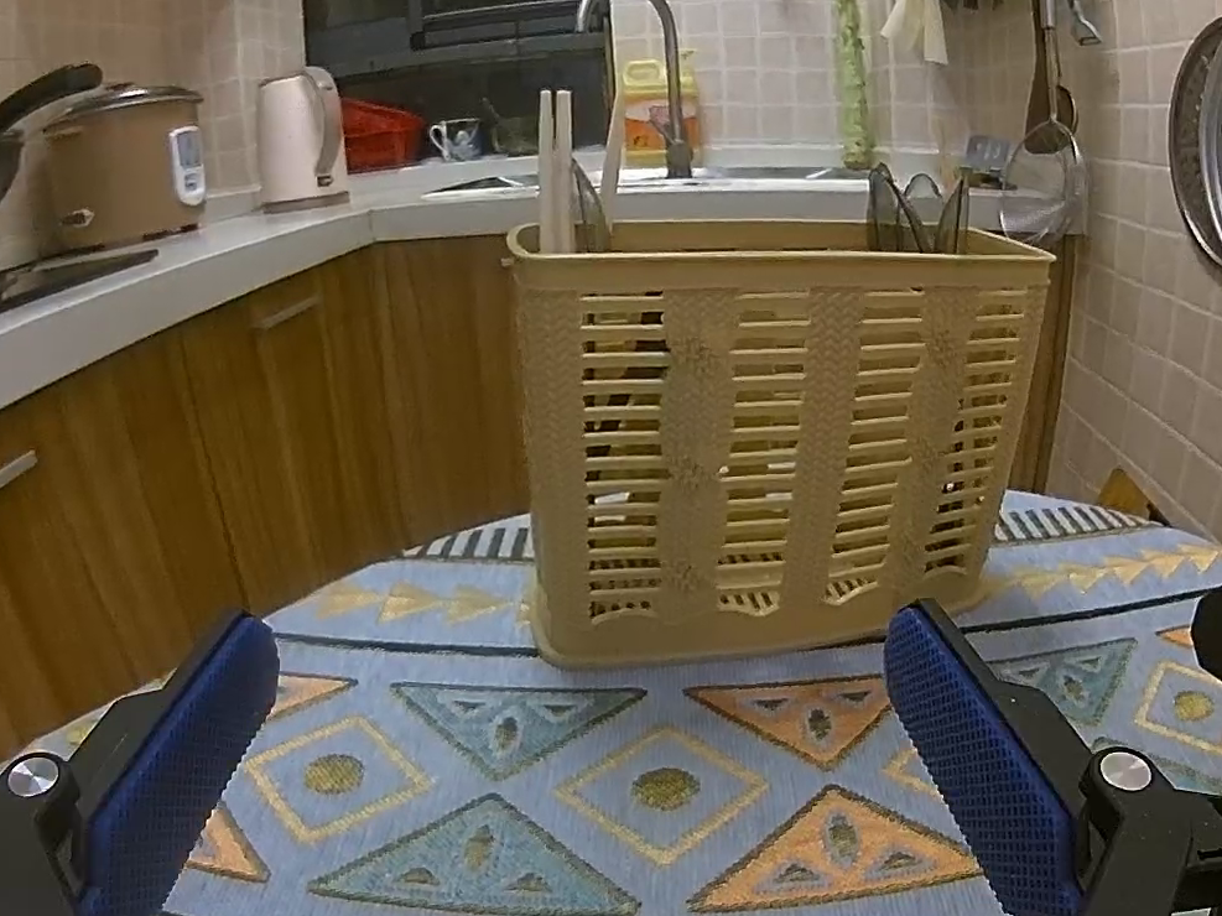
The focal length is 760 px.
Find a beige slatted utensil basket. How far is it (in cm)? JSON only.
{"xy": [776, 449], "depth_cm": 23.8}
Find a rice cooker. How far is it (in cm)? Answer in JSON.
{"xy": [126, 165], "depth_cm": 94.1}
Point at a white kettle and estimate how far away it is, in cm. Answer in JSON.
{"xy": [302, 140], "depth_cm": 116.2}
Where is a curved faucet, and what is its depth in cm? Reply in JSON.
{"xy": [676, 77], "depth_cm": 130.9}
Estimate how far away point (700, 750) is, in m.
0.22
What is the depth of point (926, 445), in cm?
24.7
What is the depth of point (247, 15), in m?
1.30
